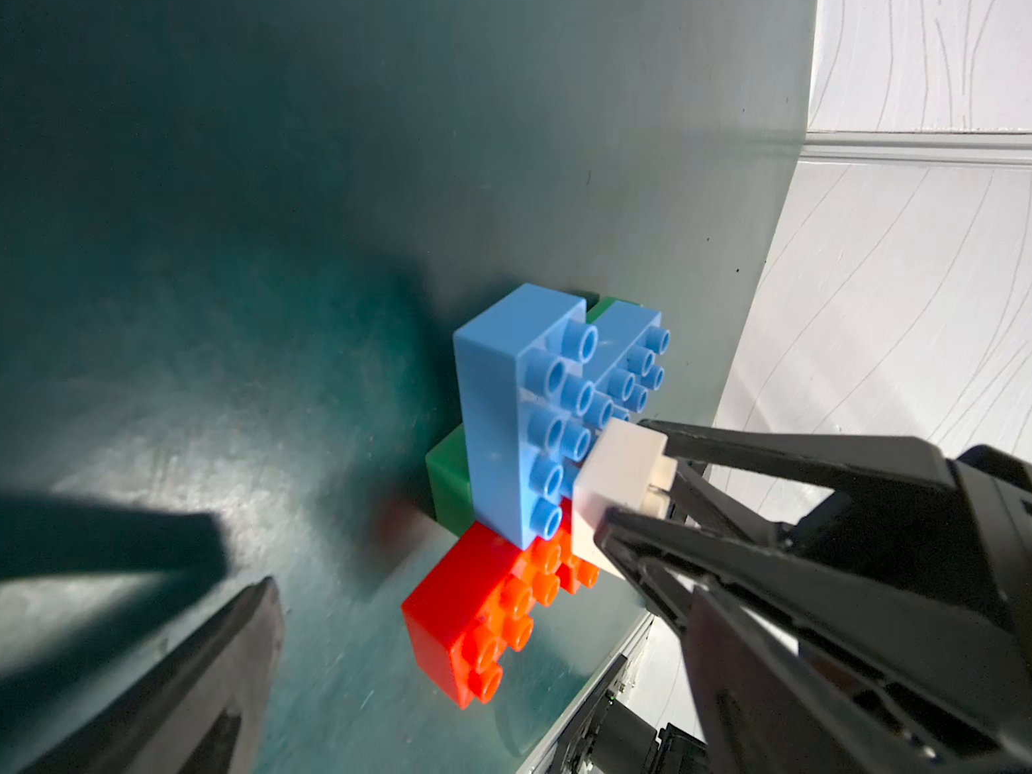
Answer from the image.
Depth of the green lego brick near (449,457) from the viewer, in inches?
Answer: 5 inches
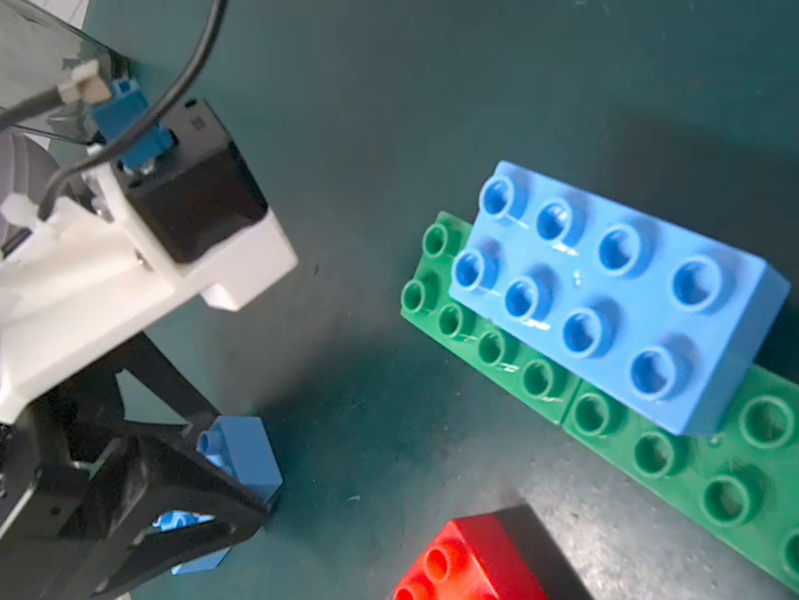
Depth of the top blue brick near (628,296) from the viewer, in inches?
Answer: 5 inches
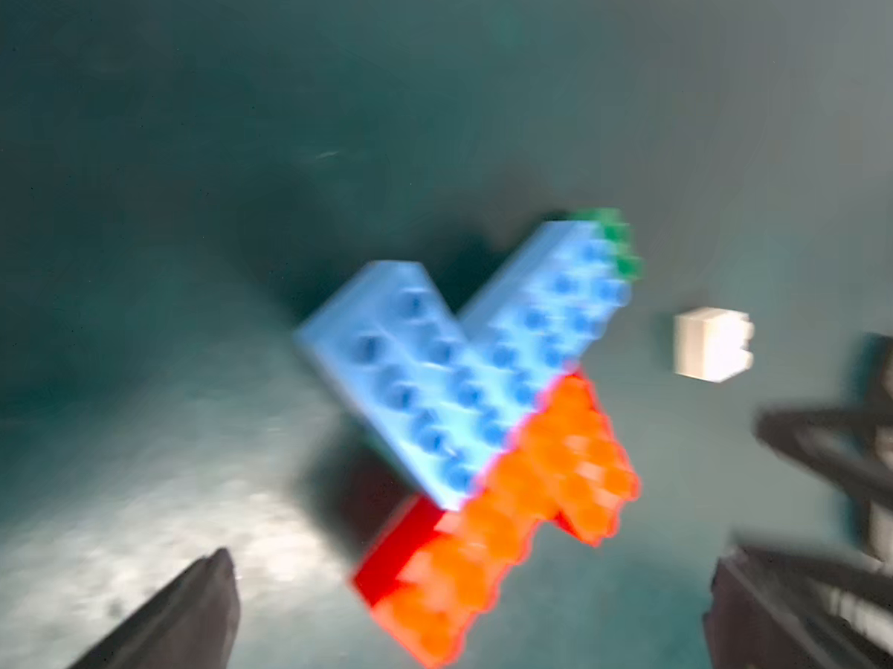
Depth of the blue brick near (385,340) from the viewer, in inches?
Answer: 5 inches
